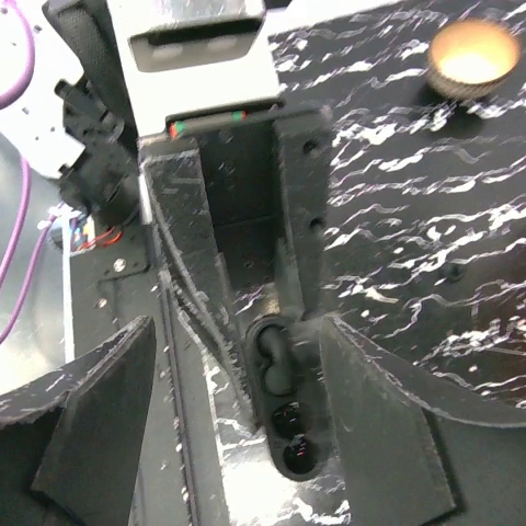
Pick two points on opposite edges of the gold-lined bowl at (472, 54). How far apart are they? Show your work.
Real size ~ 10.5 cm
Edge pixels: (429, 59), (518, 59)
Size in the image = 518 - 429 = 89 px
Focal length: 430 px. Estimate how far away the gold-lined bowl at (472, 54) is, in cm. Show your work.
Distance from the camera = focal length * real size / size in the image = 430 * 10.5 / 89 = 50.7 cm
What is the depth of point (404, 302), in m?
0.498
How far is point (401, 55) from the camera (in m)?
0.630
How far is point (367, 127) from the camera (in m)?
0.592
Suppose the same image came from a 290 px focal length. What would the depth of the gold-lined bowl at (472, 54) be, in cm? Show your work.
Distance from the camera = focal length * real size / size in the image = 290 * 10.5 / 89 = 34.2 cm
